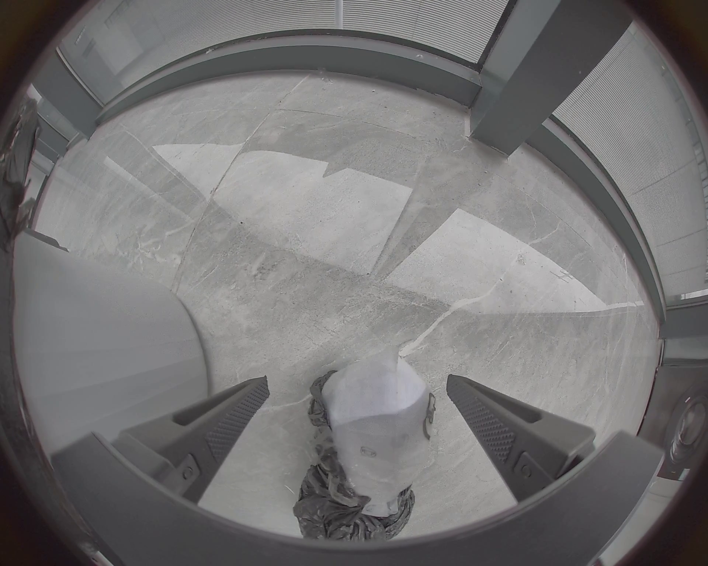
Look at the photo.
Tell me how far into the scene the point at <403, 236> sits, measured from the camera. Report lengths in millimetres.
Around 170 millimetres.
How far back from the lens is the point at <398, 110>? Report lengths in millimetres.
Around 195 millimetres.
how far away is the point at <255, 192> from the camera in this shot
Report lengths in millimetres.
Around 173 millimetres.
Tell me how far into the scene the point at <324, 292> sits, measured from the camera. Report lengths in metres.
Around 0.160 metres.
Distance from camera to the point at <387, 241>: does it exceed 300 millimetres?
Nope.
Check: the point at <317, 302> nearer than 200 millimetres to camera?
Yep.
